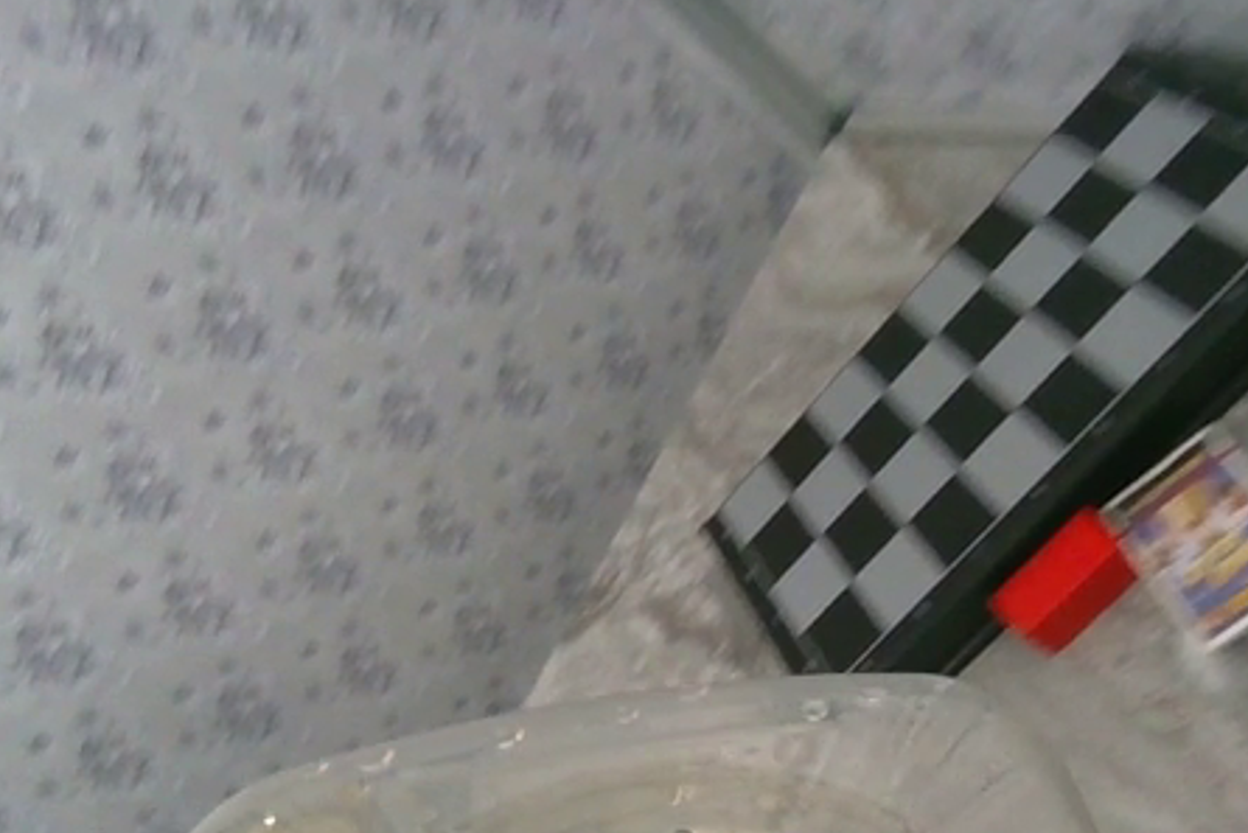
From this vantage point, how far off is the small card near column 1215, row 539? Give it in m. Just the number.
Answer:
0.463
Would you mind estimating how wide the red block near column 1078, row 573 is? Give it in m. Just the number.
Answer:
0.038
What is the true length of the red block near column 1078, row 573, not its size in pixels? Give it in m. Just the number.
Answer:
0.060
